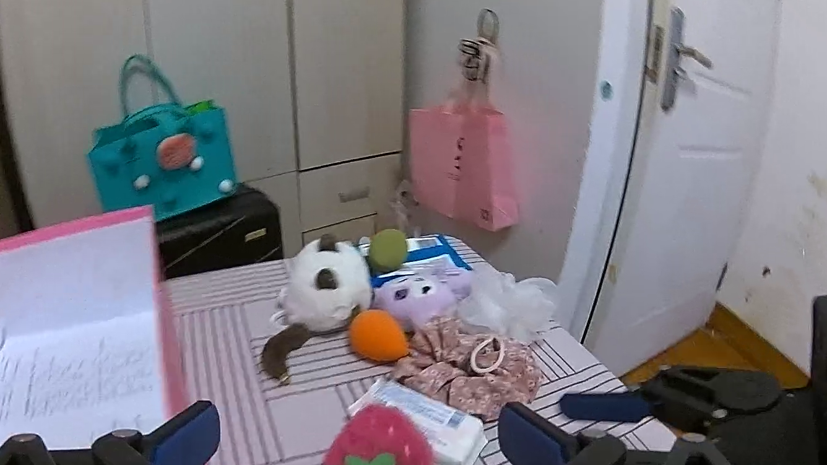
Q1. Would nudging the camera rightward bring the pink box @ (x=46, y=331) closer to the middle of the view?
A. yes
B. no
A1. B.

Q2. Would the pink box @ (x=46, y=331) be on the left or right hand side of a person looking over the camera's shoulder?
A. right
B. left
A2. B.

